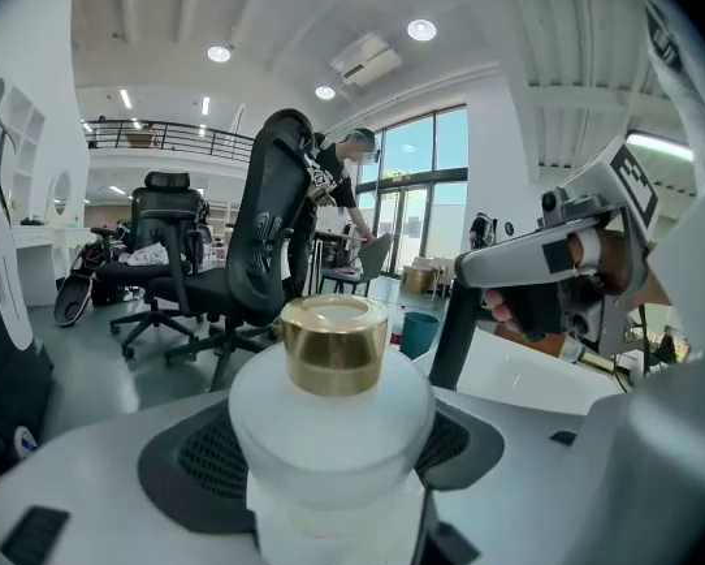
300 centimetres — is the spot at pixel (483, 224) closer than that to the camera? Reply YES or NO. YES
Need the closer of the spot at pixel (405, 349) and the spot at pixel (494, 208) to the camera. The nearer one is the spot at pixel (405, 349).
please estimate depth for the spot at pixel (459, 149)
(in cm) 350 centimetres, roughly.
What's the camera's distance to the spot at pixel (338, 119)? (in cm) Roughly 493 centimetres from the viewpoint.
